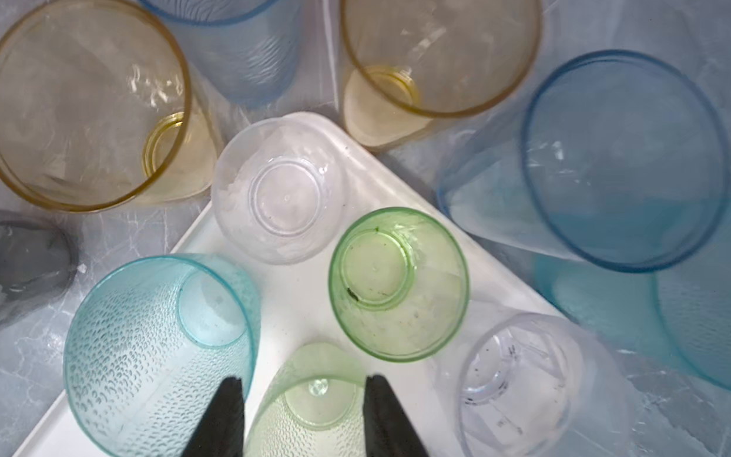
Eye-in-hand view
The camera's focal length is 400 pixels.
Point (479, 272) lies at roughly 12 in from the camera.
Between point (527, 23) and point (408, 152), the nearer to the camera turns out to be point (527, 23).
Along the camera's viewing axis, point (676, 37) is 13 in out.
Between point (242, 111) and point (479, 272), the distance is 8 in.
Point (320, 71) lies at a distance from point (408, 152) of about 3 in.
Point (242, 111) lies at roughly 11 in from the camera.
The estimated depth of point (320, 71) from the camera is 11 in.
